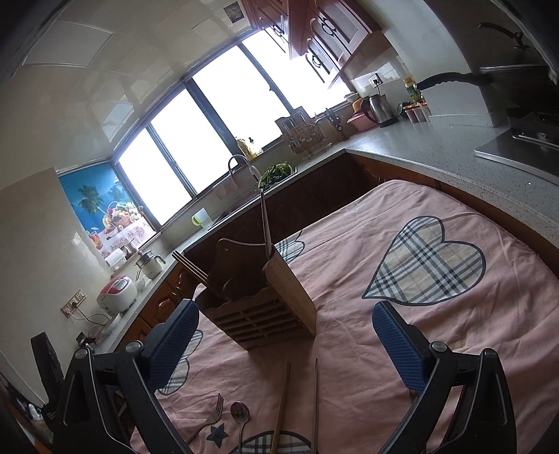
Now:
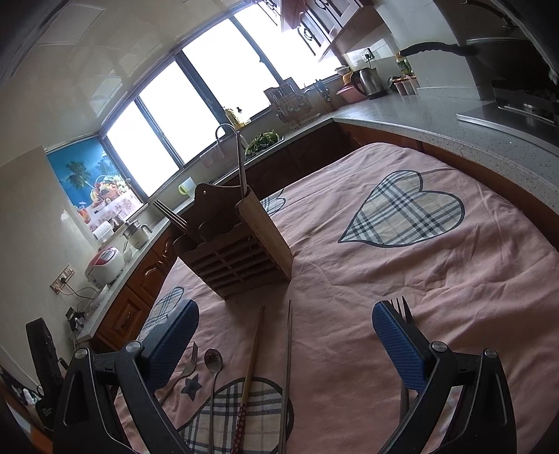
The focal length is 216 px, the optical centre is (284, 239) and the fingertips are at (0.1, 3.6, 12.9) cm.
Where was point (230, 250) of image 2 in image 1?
[256, 311]
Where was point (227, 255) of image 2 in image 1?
[253, 315]
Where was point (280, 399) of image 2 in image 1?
[309, 451]
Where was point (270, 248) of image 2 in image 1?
[296, 308]
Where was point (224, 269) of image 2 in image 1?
[249, 325]
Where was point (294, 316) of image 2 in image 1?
[321, 375]
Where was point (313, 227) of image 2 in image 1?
[336, 279]
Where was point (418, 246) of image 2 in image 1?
[442, 306]
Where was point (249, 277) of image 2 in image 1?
[274, 333]
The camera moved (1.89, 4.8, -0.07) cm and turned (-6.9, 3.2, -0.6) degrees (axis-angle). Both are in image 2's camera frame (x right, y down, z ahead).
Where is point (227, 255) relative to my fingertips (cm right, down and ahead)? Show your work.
In image 1: (253, 315)
Lens distortion: too large to triangulate
Depth by eye ≈ 29.8 cm
Right of the camera ≈ -8.0 cm
Down from the camera ≈ 2.3 cm
Offset = (right, down, depth) - fingertips = (-8.0, 2.3, 29.8) - (0.1, 3.6, 12.9) = (-8.1, -1.3, 16.9) cm
Between the fingers? no
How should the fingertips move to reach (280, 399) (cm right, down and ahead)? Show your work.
In image 1: (309, 451)
Lens distortion: too large to triangulate
Depth by eye ≈ 17.1 cm
Right of the camera ≈ -0.3 cm
Down from the camera ≈ 15.8 cm
Offset = (right, down, depth) - fingertips = (-0.3, 15.8, 17.1) - (0.1, 3.6, 12.9) = (-0.4, 12.2, 4.2) cm
Between the fingers? no
